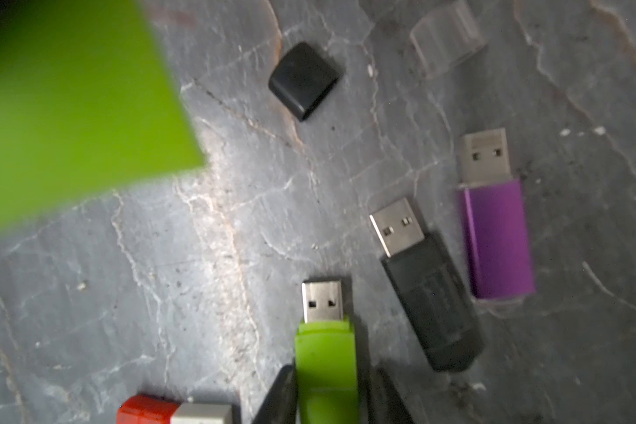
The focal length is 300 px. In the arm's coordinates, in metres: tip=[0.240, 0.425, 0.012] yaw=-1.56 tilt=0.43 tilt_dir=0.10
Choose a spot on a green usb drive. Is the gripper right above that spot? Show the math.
Green usb drive: at (326, 382)
Spot straight below the gripper: (337, 380)
Error right in the image ≈ -0.003 m
Error up in the image ≈ 0.003 m
Image right, in the arm's axes = (cos(yaw), sin(yaw)) = (cos(-1.56), sin(-1.56)) = (0.011, -1.000)
Image up, in the arm's axes = (-sin(yaw), cos(yaw)) = (1.000, 0.011)
Move = error right * image right + error up * image up = -0.003 * (0.011, -1.000) + 0.003 * (1.000, 0.011) = (0.003, 0.003) m
Target = tip + move = (0.240, 0.425) + (0.003, 0.003) = (0.243, 0.428) m
Length of the move = sqrt(0.003^2 + 0.003^2) = 0.004 m
Lined up (within 0.02 m)? 0.004 < 0.02, so yes
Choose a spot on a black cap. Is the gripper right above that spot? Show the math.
Black cap: at (305, 79)
Spot straight below the gripper: (337, 380)
Error right in the image ≈ -0.010 m
Error up in the image ≈ 0.086 m
Image right, in the arm's axes = (cos(yaw), sin(yaw)) = (cos(-1.56), sin(-1.56)) = (0.011, -1.000)
Image up, in the arm's axes = (-sin(yaw), cos(yaw)) = (1.000, 0.011)
Move = error right * image right + error up * image up = -0.010 * (0.011, -1.000) + 0.086 * (1.000, 0.011) = (0.086, 0.011) m
Target = tip + move = (0.240, 0.425) + (0.086, 0.011) = (0.326, 0.436) m
Length of the move = sqrt(0.086^2 + 0.011^2) = 0.087 m
Lined up (within 0.02 m)? 0.087 >= 0.02, so no
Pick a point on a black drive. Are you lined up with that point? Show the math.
Black drive: at (426, 295)
Spot straight below the gripper: (337, 380)
Error right in the image ≈ 0.025 m
Error up in the image ≈ 0.029 m
Image right, in the arm's axes = (cos(yaw), sin(yaw)) = (cos(-1.56), sin(-1.56)) = (0.011, -1.000)
Image up, in the arm's axes = (-sin(yaw), cos(yaw)) = (1.000, 0.011)
Move = error right * image right + error up * image up = 0.025 * (0.011, -1.000) + 0.029 * (1.000, 0.011) = (0.029, -0.025) m
Target = tip + move = (0.240, 0.425) + (0.029, -0.025) = (0.269, 0.400) m
Length of the move = sqrt(0.029^2 + (-0.025)^2) = 0.038 m
Lined up (within 0.02 m)? 0.038 >= 0.02, so no
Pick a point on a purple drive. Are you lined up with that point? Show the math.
Purple drive: at (497, 234)
Spot straight below the gripper: (337, 380)
Error right in the image ≈ 0.045 m
Error up in the image ≈ 0.046 m
Image right, in the arm's axes = (cos(yaw), sin(yaw)) = (cos(-1.56), sin(-1.56)) = (0.011, -1.000)
Image up, in the arm's axes = (-sin(yaw), cos(yaw)) = (1.000, 0.011)
Move = error right * image right + error up * image up = 0.045 * (0.011, -1.000) + 0.046 * (1.000, 0.011) = (0.046, -0.044) m
Target = tip + move = (0.240, 0.425) + (0.046, -0.044) = (0.286, 0.381) m
Length of the move = sqrt(0.046^2 + (-0.044)^2) = 0.064 m
Lined up (within 0.02 m)? 0.064 >= 0.02, so no
